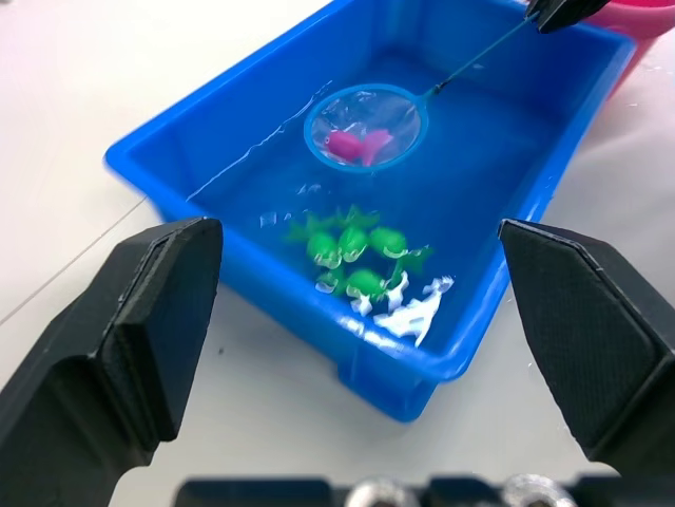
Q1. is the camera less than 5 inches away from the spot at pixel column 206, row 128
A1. no

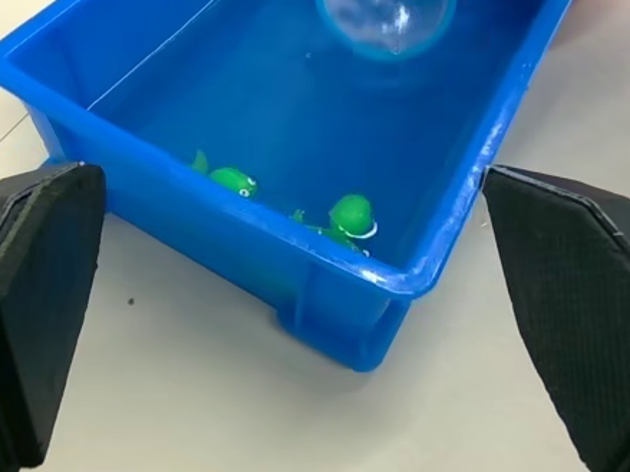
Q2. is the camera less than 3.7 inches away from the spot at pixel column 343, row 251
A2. no

